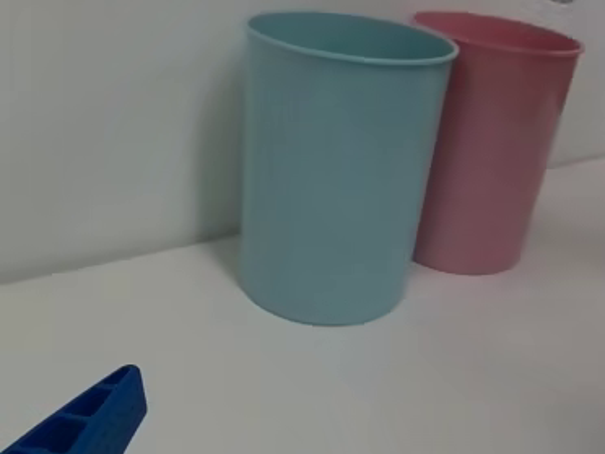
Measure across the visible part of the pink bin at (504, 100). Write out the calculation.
Actual size ≈ 25.4 cm
Edges: (497, 18), (497, 270)
Apparent size = 270 − 18 = 252 px
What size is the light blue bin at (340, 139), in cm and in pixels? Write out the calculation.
Actual size ≈ 26.5 cm
Edges: (335, 323), (354, 16)
Apparent size = √((354 − 335)² + (323 − 16)²) = 308 px
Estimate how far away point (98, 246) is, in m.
0.534
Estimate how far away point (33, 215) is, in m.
0.496
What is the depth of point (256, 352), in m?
0.453
